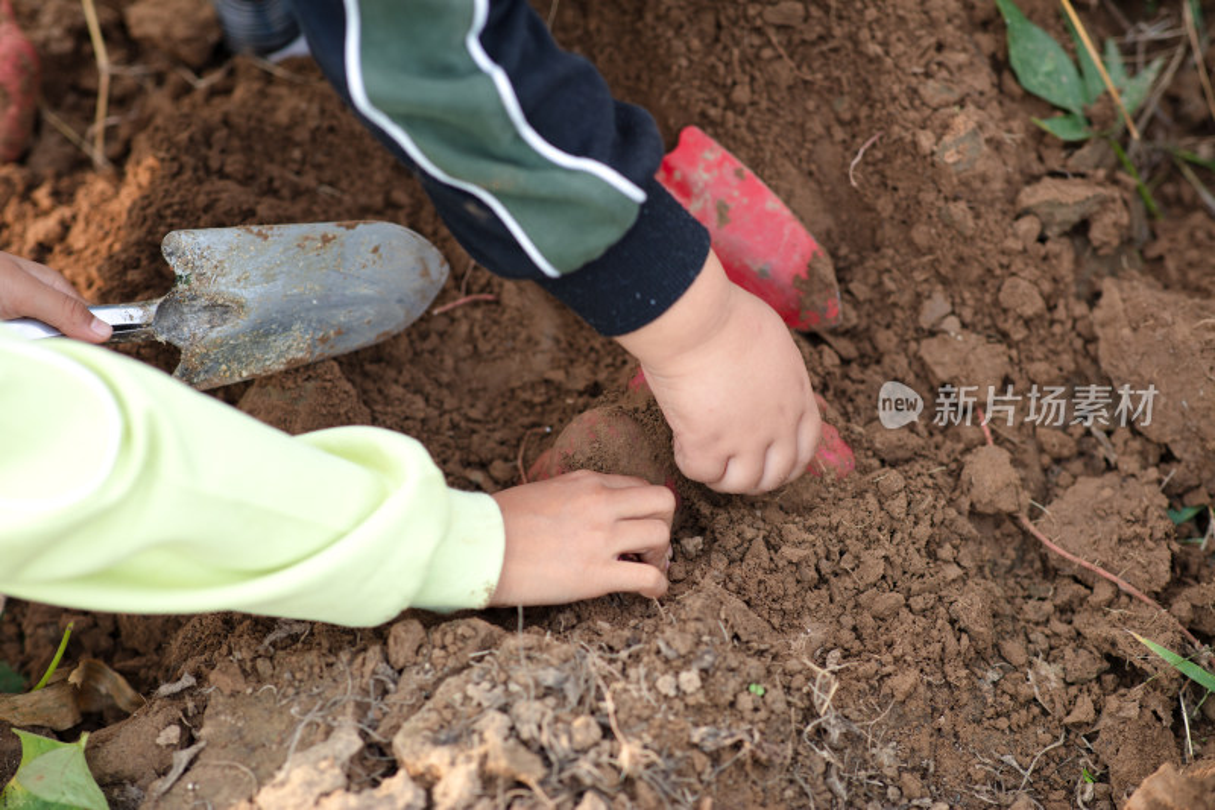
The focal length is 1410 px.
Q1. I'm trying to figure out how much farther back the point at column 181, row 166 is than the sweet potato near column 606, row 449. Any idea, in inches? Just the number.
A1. 4.5

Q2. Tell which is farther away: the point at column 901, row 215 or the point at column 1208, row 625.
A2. point at column 901, row 215

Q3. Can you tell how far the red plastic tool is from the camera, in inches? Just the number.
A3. 28.4

